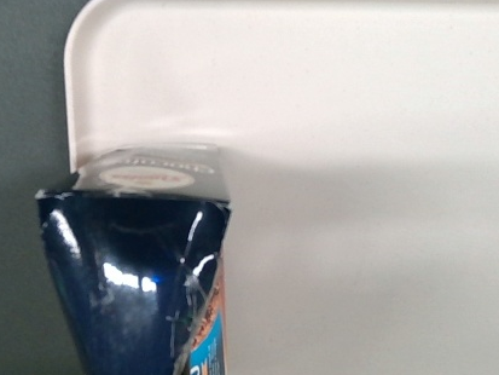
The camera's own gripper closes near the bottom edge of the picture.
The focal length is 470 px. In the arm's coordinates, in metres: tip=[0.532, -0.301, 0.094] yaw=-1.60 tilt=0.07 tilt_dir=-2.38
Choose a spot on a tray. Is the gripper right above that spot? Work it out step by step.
Tray: pixel (373, 160)
Where the gripper would land: (149, 277)
Offset right in the image: about 0.115 m
Offset up in the image: about 0.060 m
Image right, in the arm's axes = (cos(yaw), sin(yaw)) = (cos(-1.60), sin(-1.60)) = (-0.029, -1.000)
Image up, in the arm's axes = (-sin(yaw), cos(yaw)) = (1.000, -0.029)
Move = offset right * image right + offset up * image up = 0.115 * (-0.029, -1.000) + 0.060 * (1.000, -0.029) = (0.057, -0.117) m
Target = tip + move = (0.532, -0.301) + (0.057, -0.117) = (0.589, -0.418) m
Distance to move = sqrt(0.057^2 + (-0.117)^2) = 0.130 m
Lined up (within 0.02 m)? 0.130 >= 0.02, so no
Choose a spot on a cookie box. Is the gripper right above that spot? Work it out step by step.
Cookie box: pixel (137, 306)
Where the gripper would land: (149, 277)
Offset right in the image: about 0.000 m
Offset up in the image: about 0.047 m (as if seen from straight overhead; perspective puts the point's pixel below the landing spot)
Image right, in the arm's axes = (cos(yaw), sin(yaw)) = (cos(-1.60), sin(-1.60)) = (-0.029, -1.000)
Image up, in the arm's axes = (-sin(yaw), cos(yaw)) = (1.000, -0.029)
Move = offset right * image right + offset up * image up = 0.000 * (-0.029, -1.000) + 0.047 * (1.000, -0.029) = (0.047, -0.001) m
Target = tip + move = (0.532, -0.301) + (0.047, -0.001) = (0.579, -0.302) m
Distance to move = sqrt(0.047^2 + (-0.001)^2) = 0.047 m
Lined up (within 0.02 m)? 0.047 >= 0.02, so no
